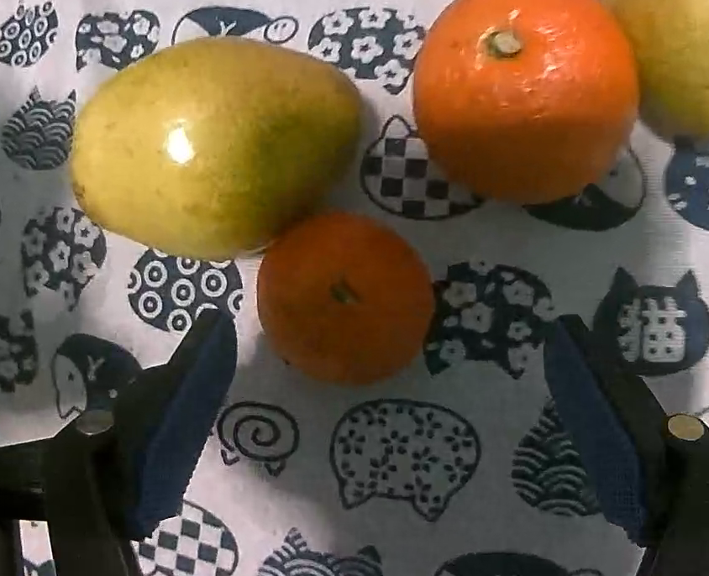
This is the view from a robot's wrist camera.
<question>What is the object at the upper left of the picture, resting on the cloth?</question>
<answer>It is a smooth, yellow-green fruit that looks like a mango.</answer>
<question>Estimate the distance between the camera and the spot at (151, 567). Reply in plain English.</question>
<answer>From where the picture was taken, the spot at (151, 567) is about 147mm away.</answer>
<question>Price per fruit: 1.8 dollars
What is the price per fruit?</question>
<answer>The price per fruit is 1.8 dollars.</answer>
<question>Between the spot at (680, 18) and the spot at (1, 470), which is at greater depth? Reply in plain English.</question>
<answer>In this photo, of the spot at (680, 18) and the spot at (1, 470), the more distant one is the spot at (680, 18).</answer>
<question>Is the small orange near (344, 296) at a shallower depth than the spot at (60, 201)?</question>
<answer>Yes</answer>
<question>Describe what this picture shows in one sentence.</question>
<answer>A gripper with two dark blue pads reaches over a white cloth printed with dark cat designs, on which orange and yellow fruits are lying.</answer>
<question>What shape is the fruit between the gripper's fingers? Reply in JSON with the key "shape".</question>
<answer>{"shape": "round"}</answer>
<question>Which is at a greater distance from the camera, the spot at (617, 384) or the spot at (120, 344)? Reply in plain English.</question>
<answer>Of the pair the spot at (617, 384) and the spot at (120, 344), the one farther out is the spot at (120, 344).</answer>
